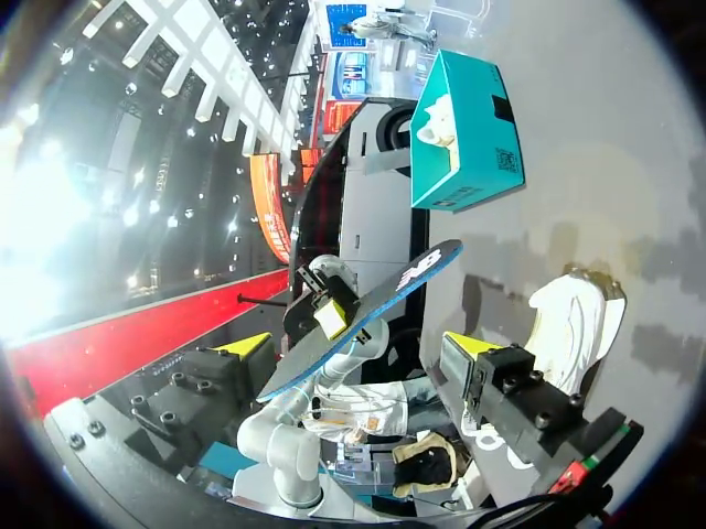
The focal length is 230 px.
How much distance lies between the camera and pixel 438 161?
2.264ft

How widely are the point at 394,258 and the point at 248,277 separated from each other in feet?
18.68

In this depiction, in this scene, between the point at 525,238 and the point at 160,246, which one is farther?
the point at 160,246

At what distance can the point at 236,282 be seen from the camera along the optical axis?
6513 millimetres

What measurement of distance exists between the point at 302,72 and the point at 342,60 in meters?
1.55

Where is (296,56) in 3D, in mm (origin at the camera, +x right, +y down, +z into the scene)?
(-2191, -6994, 5879)

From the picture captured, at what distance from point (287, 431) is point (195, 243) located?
21.079 feet

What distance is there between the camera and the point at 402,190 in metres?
2.66

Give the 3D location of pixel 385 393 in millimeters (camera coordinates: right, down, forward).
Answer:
(161, 821, 1187)

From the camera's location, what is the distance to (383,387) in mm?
1227

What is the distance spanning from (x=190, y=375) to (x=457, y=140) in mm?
419

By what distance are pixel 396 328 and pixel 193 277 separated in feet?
18.12

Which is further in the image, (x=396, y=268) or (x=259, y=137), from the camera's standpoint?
(x=259, y=137)

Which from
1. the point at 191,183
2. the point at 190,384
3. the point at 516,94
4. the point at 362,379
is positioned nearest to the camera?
the point at 190,384

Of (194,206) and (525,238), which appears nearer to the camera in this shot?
(525,238)

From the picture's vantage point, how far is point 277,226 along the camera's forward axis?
259.97 inches

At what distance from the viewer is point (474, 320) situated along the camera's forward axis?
1.693 feet

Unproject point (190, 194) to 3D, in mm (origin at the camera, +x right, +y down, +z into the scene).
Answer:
(-4352, -1543, 4801)

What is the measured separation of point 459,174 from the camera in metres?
0.35

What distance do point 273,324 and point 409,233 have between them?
5.56 m

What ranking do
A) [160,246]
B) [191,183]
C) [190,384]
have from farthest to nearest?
1. [191,183]
2. [160,246]
3. [190,384]

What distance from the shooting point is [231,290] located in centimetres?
618.3

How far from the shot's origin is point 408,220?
2668 mm
